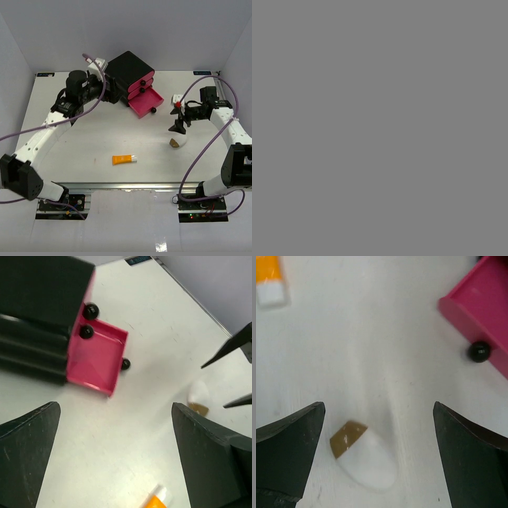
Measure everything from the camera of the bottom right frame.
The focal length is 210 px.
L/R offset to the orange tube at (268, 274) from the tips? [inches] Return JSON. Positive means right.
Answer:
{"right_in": -5.6}
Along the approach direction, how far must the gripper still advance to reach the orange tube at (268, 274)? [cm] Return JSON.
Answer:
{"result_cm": 18.6}
